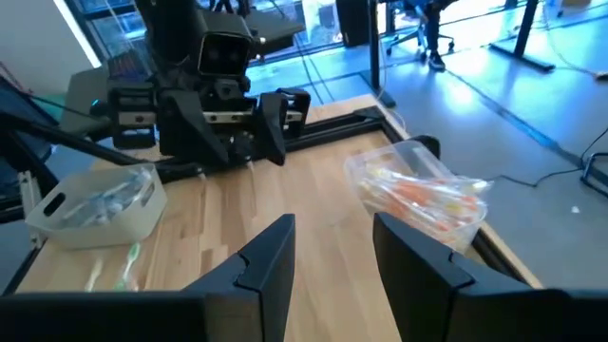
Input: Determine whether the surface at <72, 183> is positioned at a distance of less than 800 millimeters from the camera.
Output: Yes
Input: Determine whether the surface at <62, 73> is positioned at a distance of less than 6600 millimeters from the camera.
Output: Yes
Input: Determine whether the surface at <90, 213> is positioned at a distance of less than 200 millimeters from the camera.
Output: No
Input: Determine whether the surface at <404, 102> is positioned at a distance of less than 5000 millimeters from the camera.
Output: Yes
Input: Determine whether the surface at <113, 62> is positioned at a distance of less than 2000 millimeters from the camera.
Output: Yes
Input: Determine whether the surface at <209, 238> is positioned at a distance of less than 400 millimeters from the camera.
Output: No
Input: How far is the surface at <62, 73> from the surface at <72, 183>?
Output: About 3237 millimeters.
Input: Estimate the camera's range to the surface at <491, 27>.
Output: Its depth is about 3305 millimeters.
